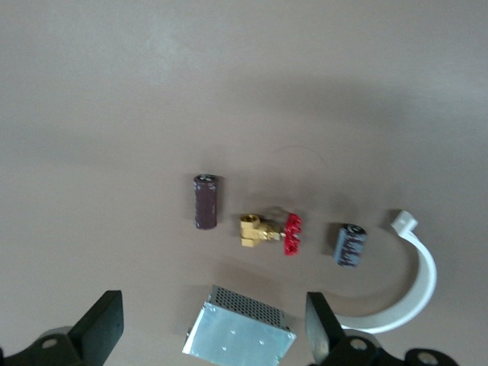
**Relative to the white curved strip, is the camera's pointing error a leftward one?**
yes

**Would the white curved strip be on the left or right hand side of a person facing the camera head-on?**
left

